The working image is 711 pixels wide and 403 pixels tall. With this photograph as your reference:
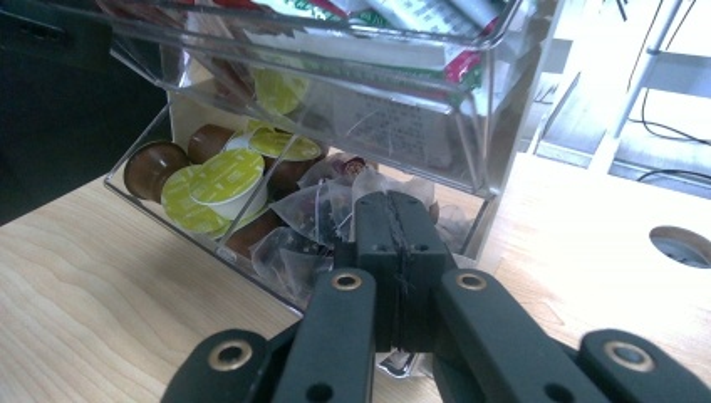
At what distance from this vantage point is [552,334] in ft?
0.81

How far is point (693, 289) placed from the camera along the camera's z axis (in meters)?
0.27

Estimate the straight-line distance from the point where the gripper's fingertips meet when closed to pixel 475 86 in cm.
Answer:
5.6

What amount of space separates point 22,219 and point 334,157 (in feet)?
1.10

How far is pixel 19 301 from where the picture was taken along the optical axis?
28.3 cm

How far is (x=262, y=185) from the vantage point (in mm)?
232

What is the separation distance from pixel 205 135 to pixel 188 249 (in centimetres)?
10.3

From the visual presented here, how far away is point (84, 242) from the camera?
13.12 inches

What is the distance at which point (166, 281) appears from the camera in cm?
29.4

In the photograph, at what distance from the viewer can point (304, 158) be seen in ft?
0.85

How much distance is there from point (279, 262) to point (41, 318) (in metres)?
0.20

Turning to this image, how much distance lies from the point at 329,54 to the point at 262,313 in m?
0.20

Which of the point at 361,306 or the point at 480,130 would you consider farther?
the point at 480,130

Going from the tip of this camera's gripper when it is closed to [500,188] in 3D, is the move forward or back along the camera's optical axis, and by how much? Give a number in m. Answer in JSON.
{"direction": "forward", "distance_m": 0.053}

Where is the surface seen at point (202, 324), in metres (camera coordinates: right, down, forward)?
(-0.110, 0.089, 0.262)

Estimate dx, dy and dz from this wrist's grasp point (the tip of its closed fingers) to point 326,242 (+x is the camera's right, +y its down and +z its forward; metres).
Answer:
(-0.028, 0.021, 0.129)

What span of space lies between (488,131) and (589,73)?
262.8cm

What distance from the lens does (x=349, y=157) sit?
26.1cm

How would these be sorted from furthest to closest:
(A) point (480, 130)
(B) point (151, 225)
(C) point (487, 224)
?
1. (B) point (151, 225)
2. (C) point (487, 224)
3. (A) point (480, 130)

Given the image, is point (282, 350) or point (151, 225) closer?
point (282, 350)

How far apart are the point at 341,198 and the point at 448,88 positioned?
0.12 metres

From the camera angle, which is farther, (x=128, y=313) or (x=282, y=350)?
(x=128, y=313)

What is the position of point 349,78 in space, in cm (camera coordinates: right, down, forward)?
(-0.2, -4.7, 13.9)

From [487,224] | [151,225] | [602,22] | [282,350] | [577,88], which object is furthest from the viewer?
[602,22]

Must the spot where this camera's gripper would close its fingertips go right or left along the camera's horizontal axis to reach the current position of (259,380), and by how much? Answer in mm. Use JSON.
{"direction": "left", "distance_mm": 23}

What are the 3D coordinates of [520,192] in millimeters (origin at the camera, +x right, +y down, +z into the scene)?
(169, -9, 371)

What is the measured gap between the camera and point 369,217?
0.322ft
